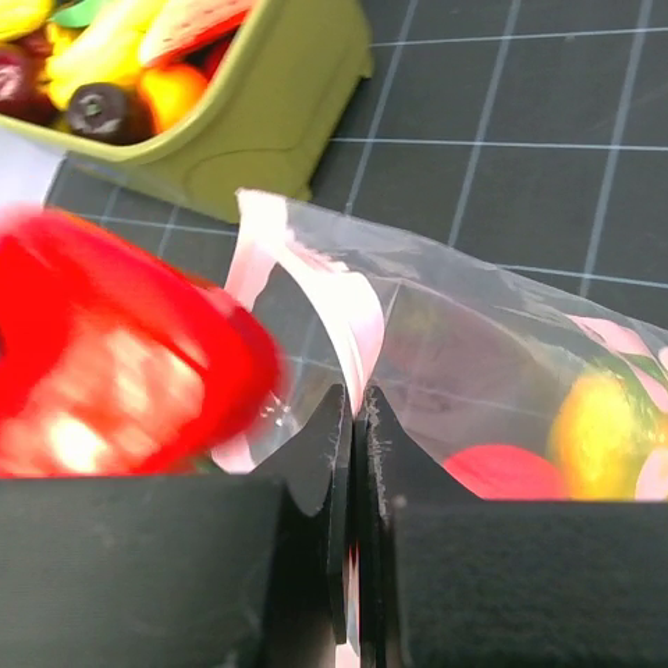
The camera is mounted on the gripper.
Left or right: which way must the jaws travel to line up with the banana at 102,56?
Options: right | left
left
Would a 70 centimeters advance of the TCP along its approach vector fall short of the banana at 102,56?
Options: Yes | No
No
